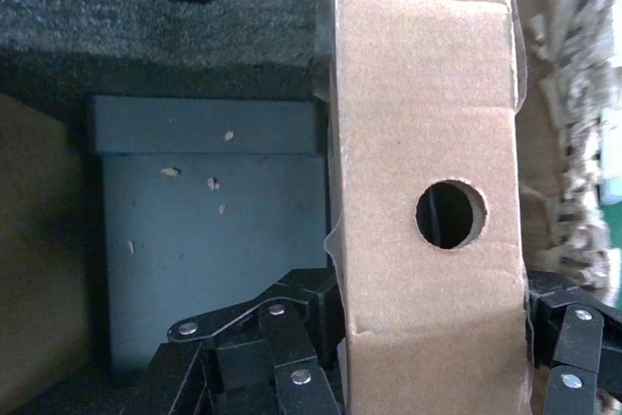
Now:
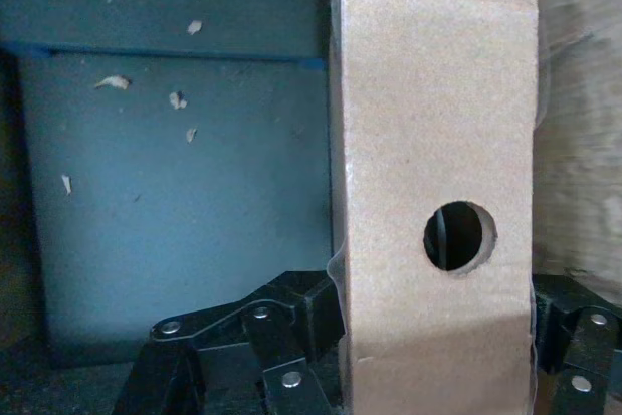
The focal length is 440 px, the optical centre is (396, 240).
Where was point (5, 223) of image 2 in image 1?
[86, 276]
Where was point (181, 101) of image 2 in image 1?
[216, 184]
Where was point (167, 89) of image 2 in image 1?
[206, 176]
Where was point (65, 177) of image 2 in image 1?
[130, 241]
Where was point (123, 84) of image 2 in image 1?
[174, 173]
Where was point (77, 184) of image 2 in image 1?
[138, 246]
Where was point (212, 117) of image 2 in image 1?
[238, 195]
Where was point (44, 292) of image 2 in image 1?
[110, 327]
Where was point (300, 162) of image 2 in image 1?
[304, 226]
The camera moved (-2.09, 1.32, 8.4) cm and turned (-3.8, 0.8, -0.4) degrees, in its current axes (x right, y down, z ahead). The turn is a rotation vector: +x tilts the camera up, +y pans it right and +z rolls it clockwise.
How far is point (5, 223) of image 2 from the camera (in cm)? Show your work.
Same point in image 1: (86, 276)
Lens distortion: small
Corrected for the turn = (86, 276) rotated by (3.8, -0.8, 0.4) degrees = (78, 245)
Parallax in x = 78 − 5 = 73 px
Pixels from centre = 78 − 396 = -318 px
Depth = (focal length × move right − pixels from centre × move ahead) / parallax = (440 × (-2.09) − (-318) × 8.4) / 73 = (-919.6 − (-2671.2)) / 73 = 1751.6 / 73 = 24.0 cm
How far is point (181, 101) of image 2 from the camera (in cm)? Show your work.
Same point in image 1: (216, 184)
Lens distortion: small
Corrected for the turn = (216, 184) rotated by (3.8, -0.8, 0.4) degrees = (207, 152)
Parallax in y = 152 − 101 = 51 px
Pixels from centre = 152 − 240 = -88 px
Depth = (focal length × move down − pixels from centre × move ahead) / parallax = (440 × 1.32 − (-88) × 8.4) / 51 = (580.8 − (-739.2)) / 51 = 1320 / 51 = 25.9 cm
